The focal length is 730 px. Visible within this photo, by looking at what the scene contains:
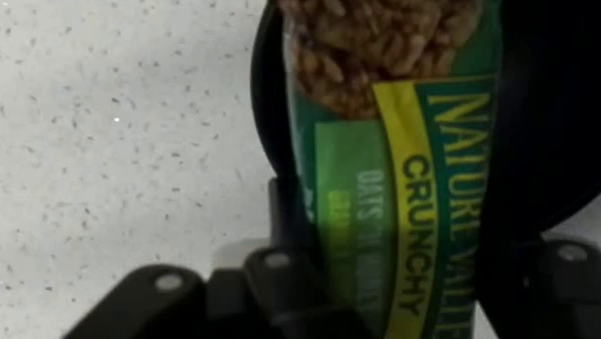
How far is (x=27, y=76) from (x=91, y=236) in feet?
0.239

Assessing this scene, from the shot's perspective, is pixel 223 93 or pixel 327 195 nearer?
pixel 327 195

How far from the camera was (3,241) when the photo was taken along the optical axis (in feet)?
0.987

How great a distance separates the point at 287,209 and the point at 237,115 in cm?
13.4

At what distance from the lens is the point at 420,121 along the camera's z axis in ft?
0.460

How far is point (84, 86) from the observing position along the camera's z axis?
0.273 meters

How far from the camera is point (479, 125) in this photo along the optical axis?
0.465 ft

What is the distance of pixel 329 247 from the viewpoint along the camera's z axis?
0.483 ft

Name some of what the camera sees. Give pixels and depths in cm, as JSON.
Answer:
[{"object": "green wrapped granola bar", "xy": [393, 93], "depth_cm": 13.9}, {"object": "bowl", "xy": [588, 43], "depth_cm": 23.9}]

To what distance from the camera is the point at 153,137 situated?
0.934ft

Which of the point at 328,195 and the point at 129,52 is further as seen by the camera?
the point at 129,52

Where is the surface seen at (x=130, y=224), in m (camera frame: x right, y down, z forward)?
(-0.071, 0.023, 0.301)

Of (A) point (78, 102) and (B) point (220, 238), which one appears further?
(B) point (220, 238)

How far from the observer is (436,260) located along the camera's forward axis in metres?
0.149

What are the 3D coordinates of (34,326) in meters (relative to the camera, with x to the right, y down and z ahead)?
(-0.119, 0.070, 0.321)

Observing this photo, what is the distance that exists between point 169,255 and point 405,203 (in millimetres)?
184

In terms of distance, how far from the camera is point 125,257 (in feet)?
1.011

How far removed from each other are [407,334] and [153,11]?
16.0cm
